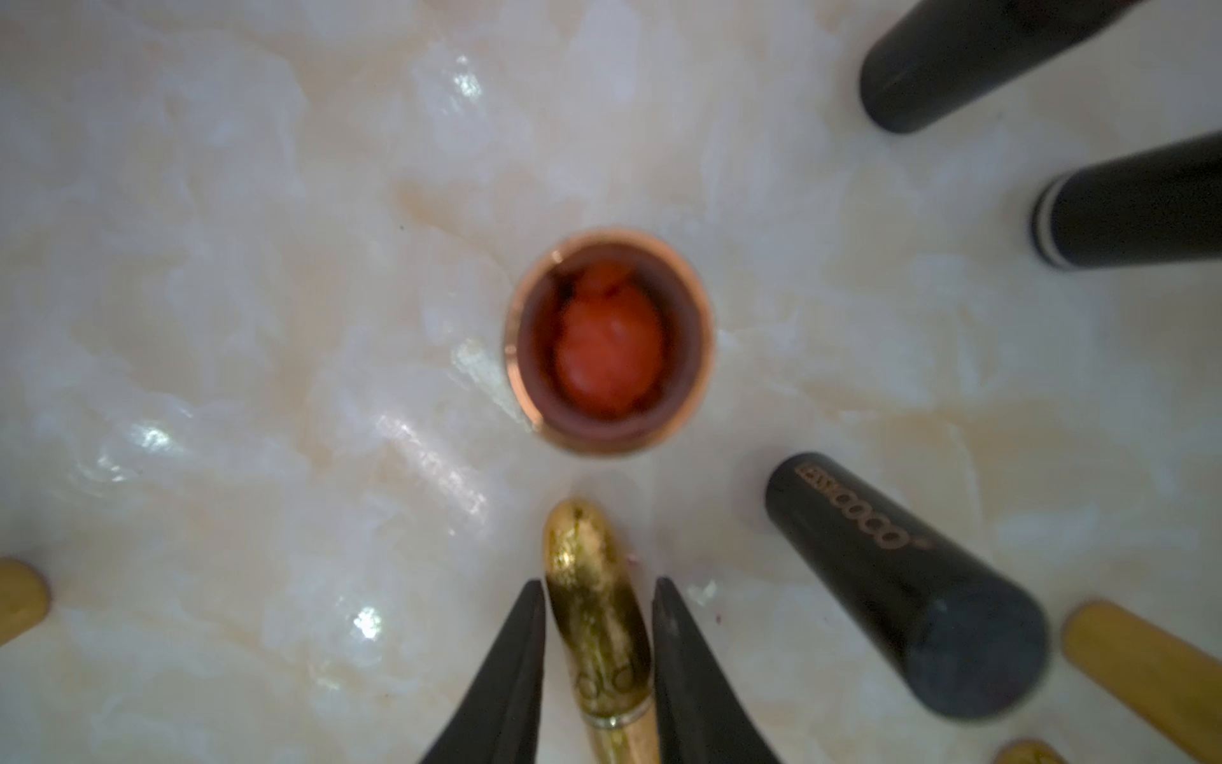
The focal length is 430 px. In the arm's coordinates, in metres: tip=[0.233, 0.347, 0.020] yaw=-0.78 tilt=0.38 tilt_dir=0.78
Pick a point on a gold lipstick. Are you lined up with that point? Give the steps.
Gold lipstick: at (599, 614)
Spot straight below the gripper: (599, 610)
Error right in the picture ≈ -0.001 m
Error up in the picture ≈ 0.005 m
Picture right, in the arm's axes = (cos(yaw), sin(yaw)) = (cos(-0.78), sin(-0.78)) = (0.711, -0.703)
Picture up, in the arm's axes = (-sin(yaw), cos(yaw)) = (0.703, 0.711)
Move = error right × picture right + error up × picture up = -0.001 × (0.711, -0.703) + 0.005 × (0.703, 0.711) = (0.003, 0.004) m
New position = tip + move = (0.233, 0.347) + (0.003, 0.004) = (0.236, 0.351) m
Distance to move = √(0.003² + 0.004²) = 0.005 m
Lined up (within 0.02 m)? 0.005 < 0.02, so yes
